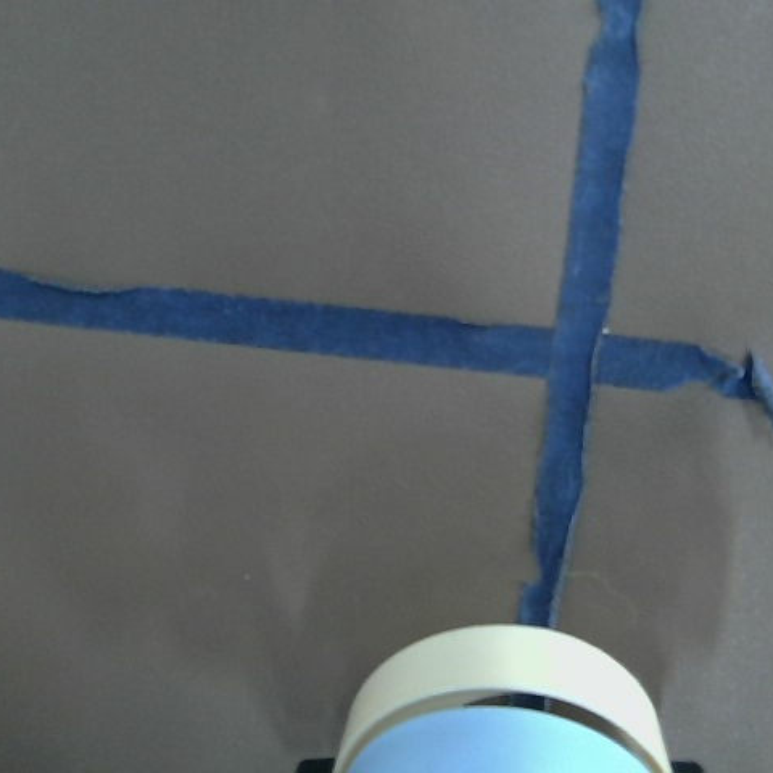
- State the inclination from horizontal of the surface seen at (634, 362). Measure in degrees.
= 0
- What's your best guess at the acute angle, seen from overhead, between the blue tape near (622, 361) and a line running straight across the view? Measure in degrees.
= 5
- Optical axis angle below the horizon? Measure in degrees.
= 79
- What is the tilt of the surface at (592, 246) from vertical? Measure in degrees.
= 90
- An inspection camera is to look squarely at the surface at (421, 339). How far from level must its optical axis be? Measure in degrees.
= 90
